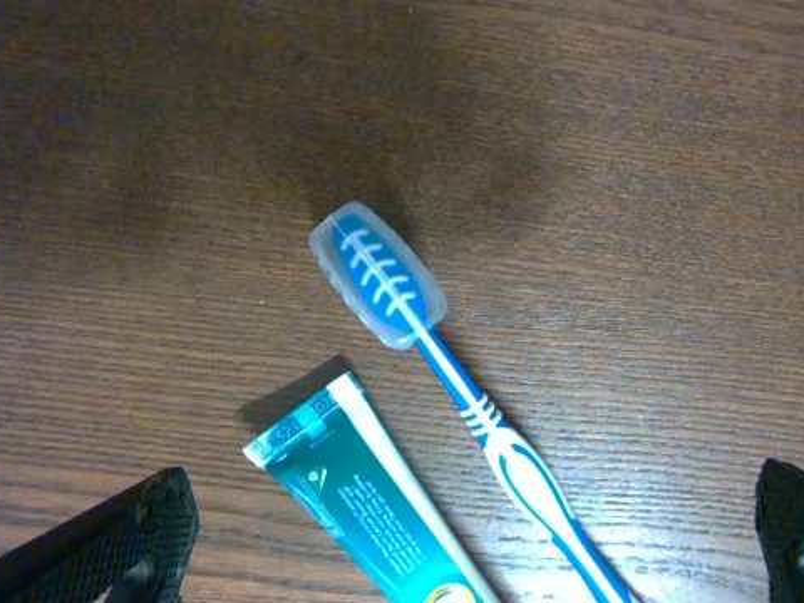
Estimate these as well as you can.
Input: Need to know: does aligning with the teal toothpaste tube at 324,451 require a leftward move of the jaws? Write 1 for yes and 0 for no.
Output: 1
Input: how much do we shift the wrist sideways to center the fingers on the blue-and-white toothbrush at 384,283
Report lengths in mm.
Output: left: 17 millimetres
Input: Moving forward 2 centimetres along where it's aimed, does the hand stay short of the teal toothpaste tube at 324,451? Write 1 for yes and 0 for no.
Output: 1
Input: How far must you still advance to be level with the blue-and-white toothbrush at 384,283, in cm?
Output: about 5 centimetres
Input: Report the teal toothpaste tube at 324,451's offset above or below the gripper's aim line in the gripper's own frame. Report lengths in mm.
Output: down: 26 millimetres
